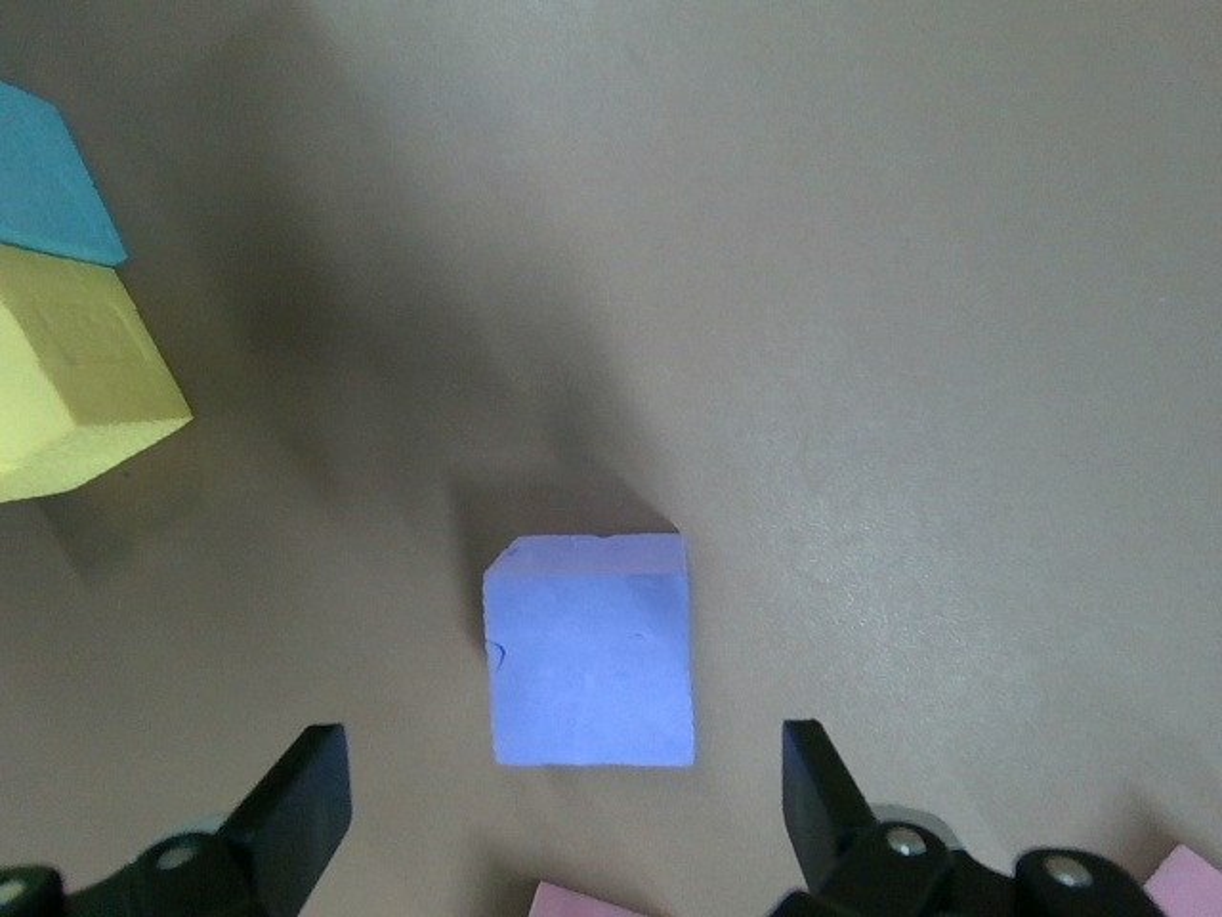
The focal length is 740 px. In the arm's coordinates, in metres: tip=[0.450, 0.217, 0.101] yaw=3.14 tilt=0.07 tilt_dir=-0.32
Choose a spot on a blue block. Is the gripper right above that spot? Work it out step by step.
Blue block: pixel (583, 612)
Where the gripper would land: (588, 649)
Error right in the picture ≈ -0.001 m
Error up in the picture ≈ 0.011 m
Picture right, in the arm's axes = (cos(yaw), sin(yaw)) = (cos(3.14), sin(3.14)) = (-1.000, 0.002)
Picture up, in the arm's axes = (-sin(yaw), cos(yaw)) = (-0.002, -1.000)
Move = error right * picture right + error up * picture up = -0.001 * (-1.000, 0.002) + 0.011 * (-0.002, -1.000) = (0.001, -0.011) m
New position = tip + move = (0.450, 0.217) + (0.001, -0.011) = (0.451, 0.206) m
Distance to move = sqrt(0.001^2 + (-0.011)^2) = 0.011 m
Lined up (within 0.02 m)? 0.011 < 0.02, so yes
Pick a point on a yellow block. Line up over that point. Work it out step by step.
Yellow block: pixel (90, 396)
Where the gripper would land: (588, 649)
Error right in the picture ≈ -0.157 m
Error up in the picture ≈ 0.075 m
Picture right, in the arm's axes = (cos(yaw), sin(yaw)) = (cos(3.14), sin(3.14)) = (-1.000, 0.002)
Picture up, in the arm's axes = (-sin(yaw), cos(yaw)) = (-0.002, -1.000)
Move = error right * picture right + error up * picture up = -0.157 * (-1.000, 0.002) + 0.075 * (-0.002, -1.000) = (0.157, -0.075) m
New position = tip + move = (0.450, 0.217) + (0.157, -0.075) = (0.607, 0.142) m
Distance to move = sqrt(0.157^2 + (-0.075)^2) = 0.174 m
Lined up already (within 0.02 m)? 0.174 >= 0.02, so no
